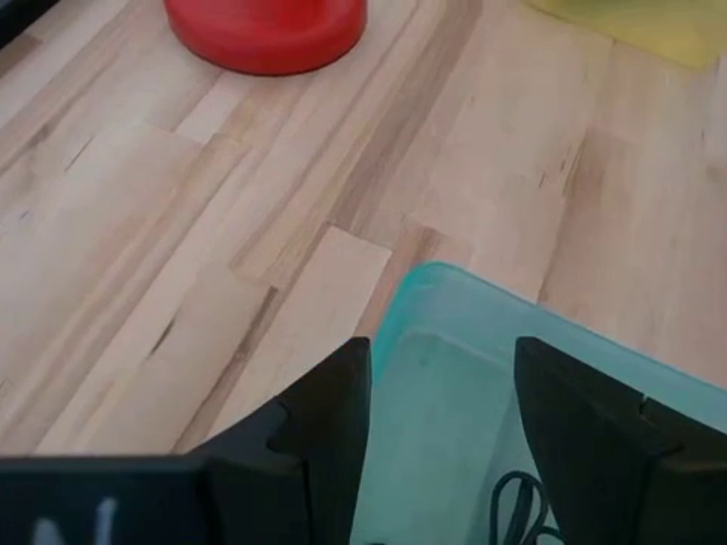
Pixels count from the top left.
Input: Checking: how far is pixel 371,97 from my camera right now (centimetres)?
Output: Close to 35 cm.
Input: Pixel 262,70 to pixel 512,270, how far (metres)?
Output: I get 0.22 m.
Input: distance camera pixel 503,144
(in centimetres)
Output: 34 cm.
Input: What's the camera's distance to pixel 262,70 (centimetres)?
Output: Its depth is about 35 cm.
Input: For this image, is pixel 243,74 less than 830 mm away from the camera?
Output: Yes.
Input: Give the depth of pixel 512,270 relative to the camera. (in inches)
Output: Approximately 12 in.
